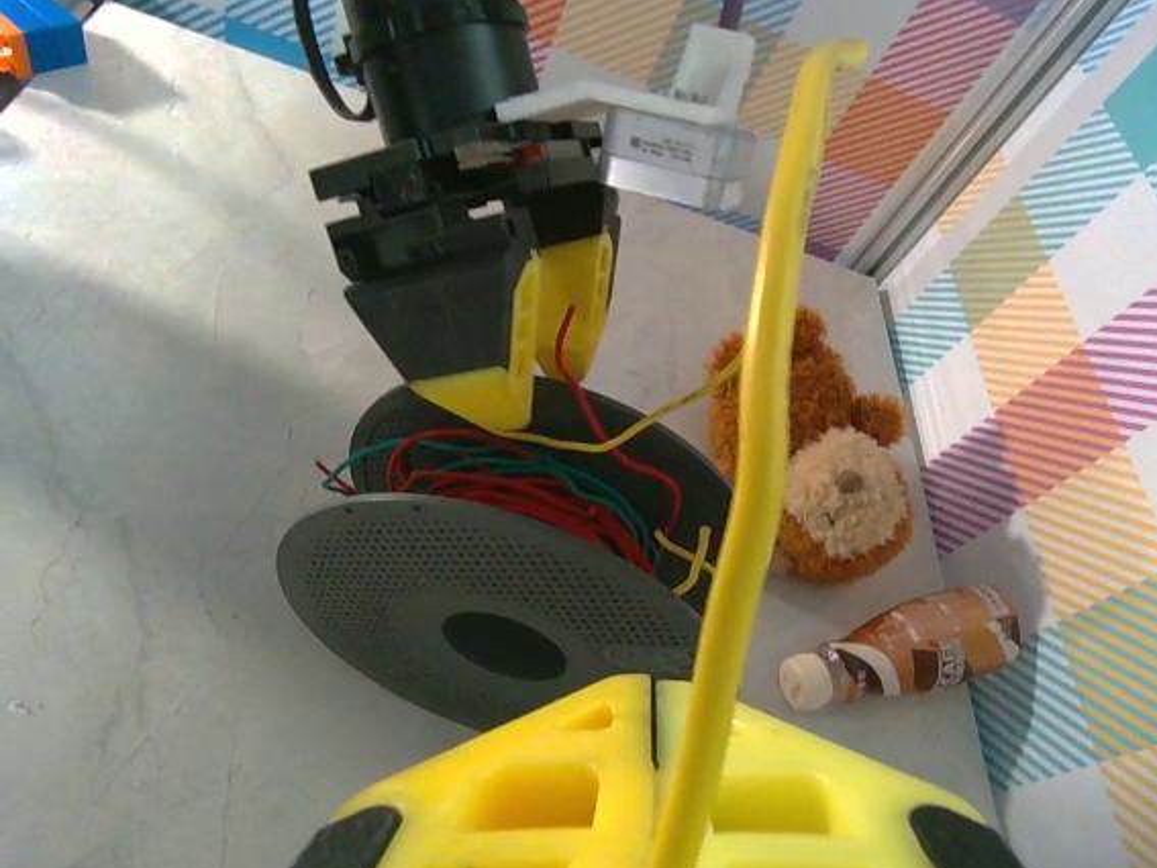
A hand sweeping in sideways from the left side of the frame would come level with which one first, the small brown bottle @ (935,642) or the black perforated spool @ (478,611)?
The black perforated spool
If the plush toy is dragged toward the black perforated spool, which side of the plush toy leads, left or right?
Left
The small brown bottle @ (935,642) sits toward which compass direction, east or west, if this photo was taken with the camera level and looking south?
West
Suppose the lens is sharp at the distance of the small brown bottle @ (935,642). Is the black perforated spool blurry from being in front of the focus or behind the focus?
In front of the focus
